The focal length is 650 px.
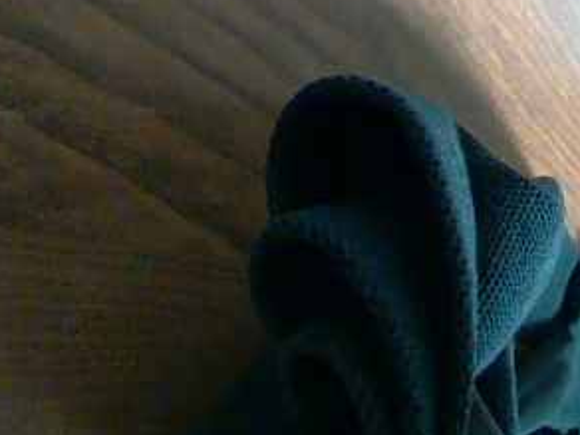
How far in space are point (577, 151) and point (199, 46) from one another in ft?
0.941

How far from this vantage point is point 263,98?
0.546 feet

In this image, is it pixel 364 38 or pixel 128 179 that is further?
pixel 364 38

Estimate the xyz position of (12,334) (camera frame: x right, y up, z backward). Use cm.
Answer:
(-5.4, -2.3, -14.0)

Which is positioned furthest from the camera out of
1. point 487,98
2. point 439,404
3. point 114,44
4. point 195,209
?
point 487,98

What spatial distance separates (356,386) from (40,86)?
0.284ft

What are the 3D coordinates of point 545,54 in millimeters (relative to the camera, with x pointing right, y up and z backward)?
(120, 76, -285)

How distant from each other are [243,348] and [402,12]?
0.112 meters

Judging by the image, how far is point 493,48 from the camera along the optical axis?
24.7 centimetres

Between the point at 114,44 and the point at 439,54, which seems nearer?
the point at 114,44

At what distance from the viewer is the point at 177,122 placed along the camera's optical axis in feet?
0.494

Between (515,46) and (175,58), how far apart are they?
0.561ft

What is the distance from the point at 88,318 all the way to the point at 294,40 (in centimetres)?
8.3

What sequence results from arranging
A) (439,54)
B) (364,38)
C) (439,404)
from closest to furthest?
(439,404), (364,38), (439,54)

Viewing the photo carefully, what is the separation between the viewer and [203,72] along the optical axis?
0.151 meters

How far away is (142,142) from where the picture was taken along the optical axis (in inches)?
5.73

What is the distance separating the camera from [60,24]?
0.124m

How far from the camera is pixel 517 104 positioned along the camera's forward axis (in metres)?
0.279

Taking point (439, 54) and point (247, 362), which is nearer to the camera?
point (247, 362)

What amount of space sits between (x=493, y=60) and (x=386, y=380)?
0.682 ft

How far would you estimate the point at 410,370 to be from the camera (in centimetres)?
7.2

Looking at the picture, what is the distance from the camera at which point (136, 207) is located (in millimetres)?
150

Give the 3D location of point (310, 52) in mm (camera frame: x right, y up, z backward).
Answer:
(6, 45, -174)
